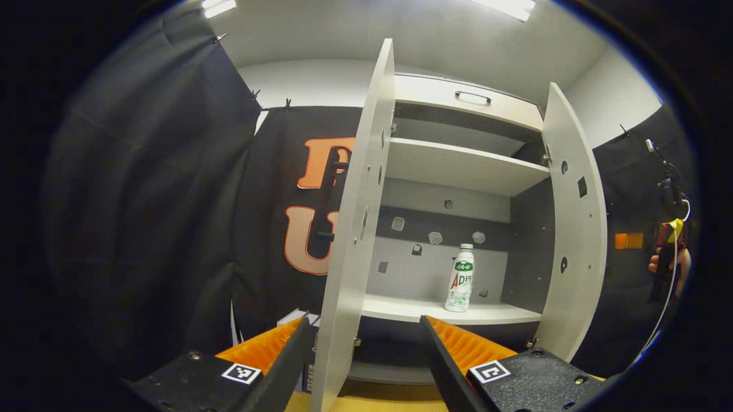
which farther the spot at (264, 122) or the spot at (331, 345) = spot at (264, 122)
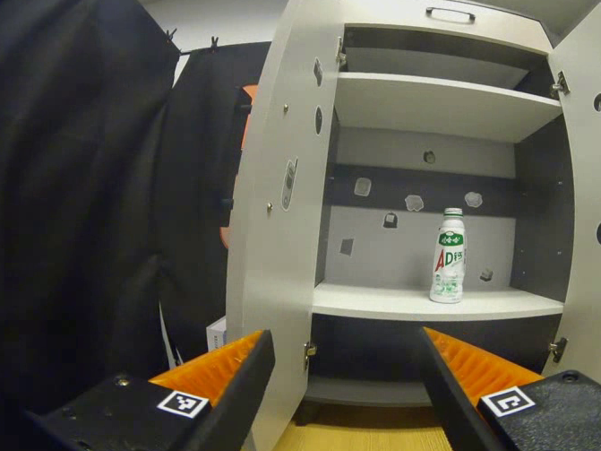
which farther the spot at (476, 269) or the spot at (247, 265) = spot at (476, 269)
